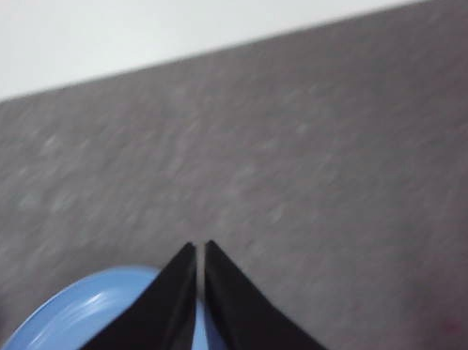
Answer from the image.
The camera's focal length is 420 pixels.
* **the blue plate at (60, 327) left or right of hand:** left
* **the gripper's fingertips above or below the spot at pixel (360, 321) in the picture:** above
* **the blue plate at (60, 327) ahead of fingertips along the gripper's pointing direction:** 199 mm
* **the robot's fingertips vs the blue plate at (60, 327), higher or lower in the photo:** higher
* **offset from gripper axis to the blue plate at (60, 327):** 125 mm to the left, 213 mm down
